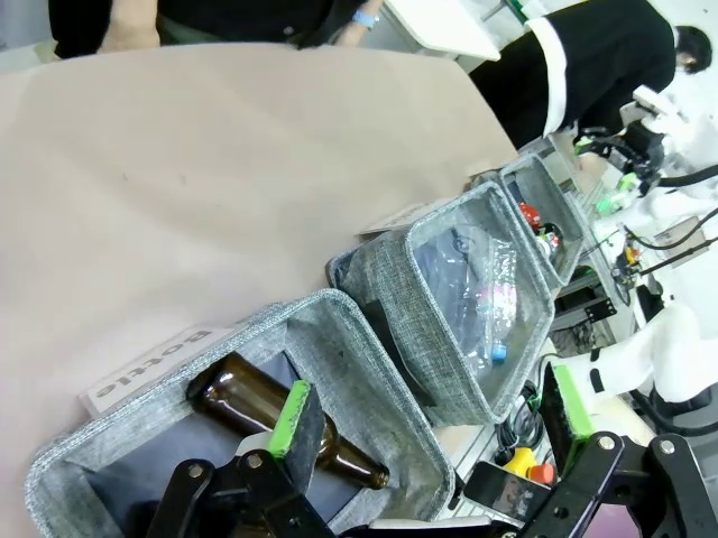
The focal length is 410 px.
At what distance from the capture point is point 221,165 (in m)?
0.398

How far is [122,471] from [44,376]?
92 mm

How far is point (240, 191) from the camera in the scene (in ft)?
1.319

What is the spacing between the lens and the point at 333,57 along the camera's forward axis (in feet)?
1.964

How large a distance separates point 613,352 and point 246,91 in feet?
2.767

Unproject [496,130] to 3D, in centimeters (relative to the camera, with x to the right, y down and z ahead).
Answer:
(33.7, -35.5, 91.8)

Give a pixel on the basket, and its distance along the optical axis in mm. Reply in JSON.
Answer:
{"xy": [543, 195], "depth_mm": 823}

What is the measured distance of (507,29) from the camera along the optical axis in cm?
164.6

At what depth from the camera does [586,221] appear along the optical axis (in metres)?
1.580

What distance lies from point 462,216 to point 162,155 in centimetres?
41.6

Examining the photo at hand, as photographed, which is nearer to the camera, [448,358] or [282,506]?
[282,506]

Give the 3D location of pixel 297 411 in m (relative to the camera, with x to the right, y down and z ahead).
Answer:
(-0.019, 0.043, 0.122)

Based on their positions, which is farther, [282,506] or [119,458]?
[119,458]

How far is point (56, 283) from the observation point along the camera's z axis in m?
0.259

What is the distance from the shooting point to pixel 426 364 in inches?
14.83

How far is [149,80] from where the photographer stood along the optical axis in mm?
372

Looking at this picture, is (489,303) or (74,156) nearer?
(74,156)

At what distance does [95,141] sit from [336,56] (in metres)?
0.428
